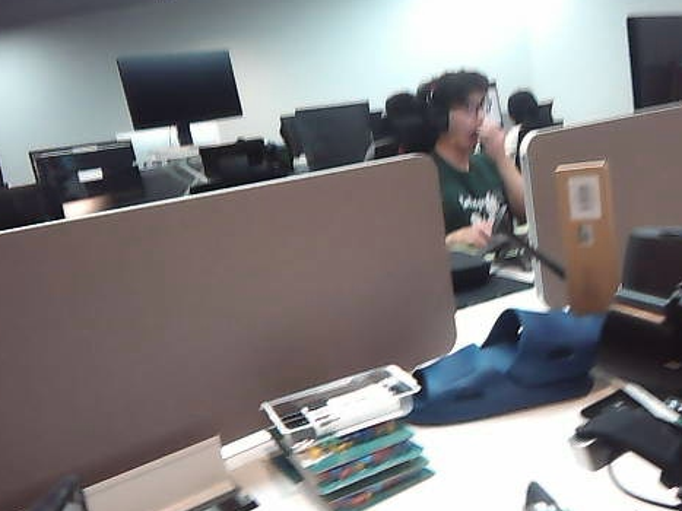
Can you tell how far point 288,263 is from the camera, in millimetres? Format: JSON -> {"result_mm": 887}
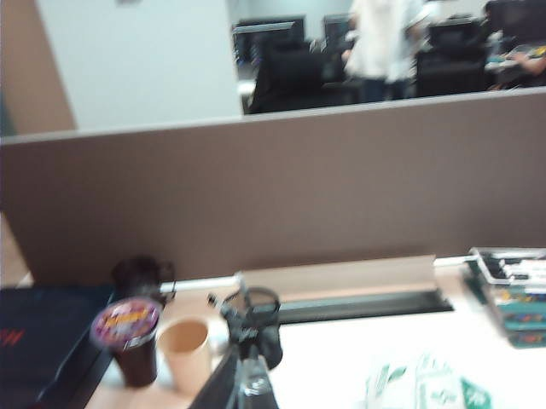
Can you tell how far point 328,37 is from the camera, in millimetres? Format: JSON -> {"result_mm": 3889}
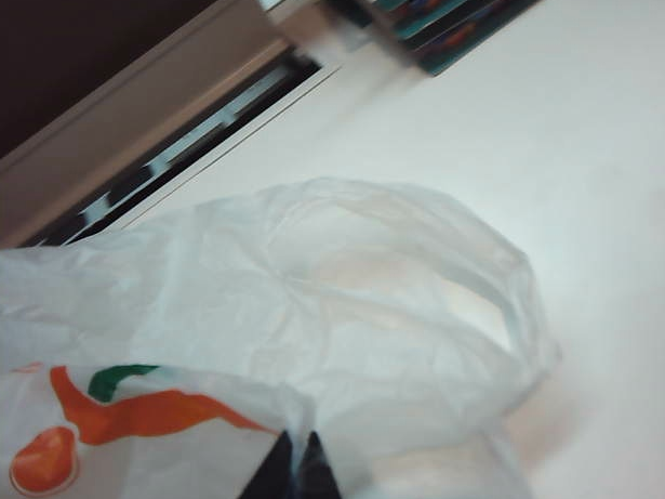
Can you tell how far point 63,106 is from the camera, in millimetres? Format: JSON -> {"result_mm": 470}
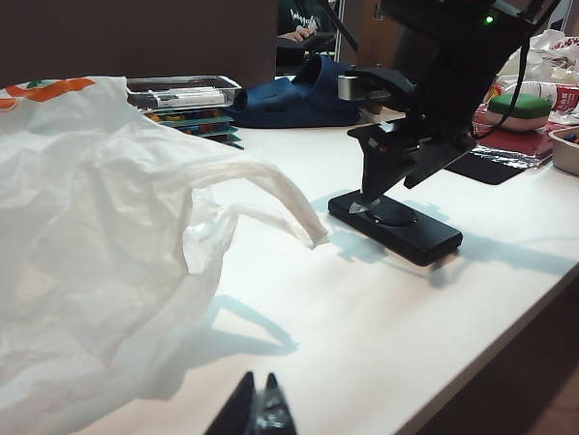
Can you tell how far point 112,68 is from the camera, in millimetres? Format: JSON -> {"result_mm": 740}
